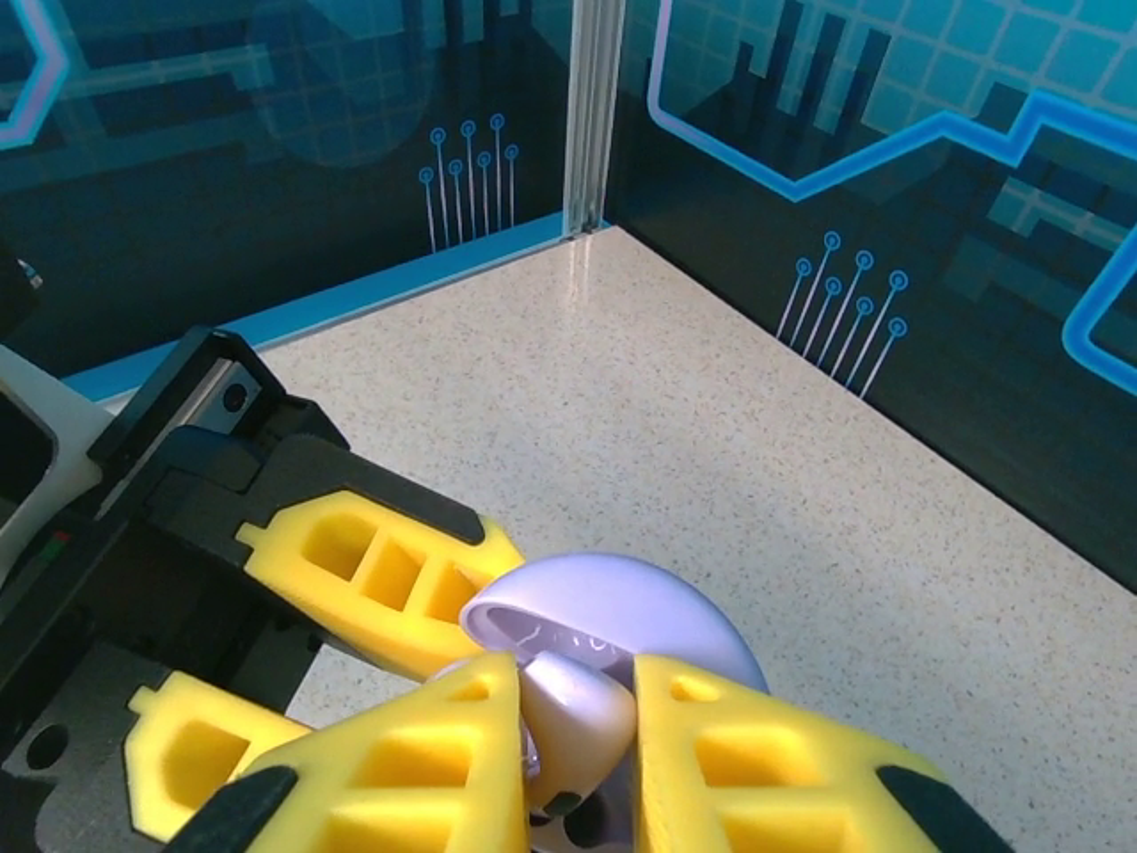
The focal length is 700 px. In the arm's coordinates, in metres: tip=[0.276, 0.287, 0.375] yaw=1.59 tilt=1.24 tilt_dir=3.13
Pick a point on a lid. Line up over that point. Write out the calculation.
Lid: at (622, 613)
Where the gripper would land: (581, 692)
Offset right in the picture ≈ 0.005 m
Offset up in the picture ≈ 0.008 m
Picture right, in the arm's axes = (cos(yaw), sin(yaw)) = (cos(1.59), sin(1.59)) = (-0.019, 1.000)
Picture up, in the arm's axes = (-sin(yaw), cos(yaw)) = (-1.000, -0.019)
Move = offset right × picture right + offset up × picture up = 0.005 × (-0.019, 1.000) + 0.008 × (-1.000, -0.019) = (-0.008, 0.005) m
Target = tip + move = (0.276, 0.287) + (-0.008, 0.005) = (0.268, 0.292) m
Length of the move = √((-0.008)² + 0.005²) = 0.009 m
Already lined up (within 0.02 m)? 0.009 < 0.02, so yes
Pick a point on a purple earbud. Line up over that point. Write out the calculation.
Purple earbud: at (587, 720)
Where the gripper would land: (581, 692)
Offset right in the picture ≈ 0.000 m
Offset up in the picture ≈ -0.007 m
Picture right, in the arm's axes = (cos(yaw), sin(yaw)) = (cos(1.59), sin(1.59)) = (-0.019, 1.000)
Picture up, in the arm's axes = (-sin(yaw), cos(yaw)) = (-1.000, -0.019)
Move = offset right × picture right + offset up × picture up = 0.000 × (-0.019, 1.000) + (-0.007) × (-1.000, -0.019) = (0.007, 0.000) m
Target = tip + move = (0.276, 0.287) + (0.007, 0.000) = (0.283, 0.287) m
Length of the move = √(0.007² + 0.000²) = 0.007 m
Already lined up (within 0.02 m)? 0.007 < 0.02, so yes
